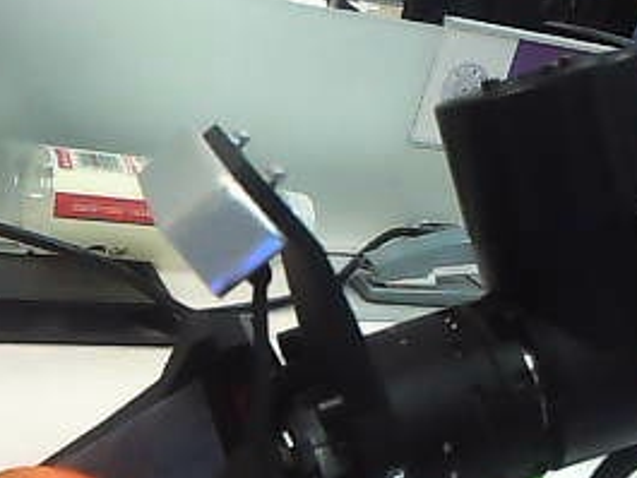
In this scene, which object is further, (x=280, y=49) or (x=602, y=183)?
(x=280, y=49)

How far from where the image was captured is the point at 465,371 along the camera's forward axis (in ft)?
0.996

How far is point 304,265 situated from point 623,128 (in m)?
0.094

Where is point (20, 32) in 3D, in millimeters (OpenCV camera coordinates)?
(-172, -119, 626)

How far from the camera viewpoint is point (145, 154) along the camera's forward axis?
2.266ft

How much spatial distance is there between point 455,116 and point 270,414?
0.099 meters

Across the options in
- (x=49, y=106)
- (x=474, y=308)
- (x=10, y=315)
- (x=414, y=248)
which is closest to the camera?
(x=474, y=308)

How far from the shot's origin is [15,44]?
24.71 inches

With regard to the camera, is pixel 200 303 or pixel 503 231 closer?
pixel 503 231

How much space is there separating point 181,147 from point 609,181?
11.5 cm

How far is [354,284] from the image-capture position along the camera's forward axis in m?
0.707

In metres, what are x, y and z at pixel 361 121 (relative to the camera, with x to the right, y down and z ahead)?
(0.029, -0.079, 0.739)

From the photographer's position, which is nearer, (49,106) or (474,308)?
(474,308)

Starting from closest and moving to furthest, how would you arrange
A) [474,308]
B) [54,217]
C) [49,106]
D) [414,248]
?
[474,308] → [54,217] → [49,106] → [414,248]

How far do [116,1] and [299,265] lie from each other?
40.1cm

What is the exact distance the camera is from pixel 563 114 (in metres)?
0.295

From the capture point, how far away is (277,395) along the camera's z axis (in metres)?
0.303

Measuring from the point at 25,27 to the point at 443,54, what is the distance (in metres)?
0.276

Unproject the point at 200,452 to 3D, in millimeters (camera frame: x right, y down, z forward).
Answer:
(-38, 69, 350)

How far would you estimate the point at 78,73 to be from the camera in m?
0.650

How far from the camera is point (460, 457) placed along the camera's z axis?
0.299 m

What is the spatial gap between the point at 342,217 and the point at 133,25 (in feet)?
0.682

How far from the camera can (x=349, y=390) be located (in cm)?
29.3
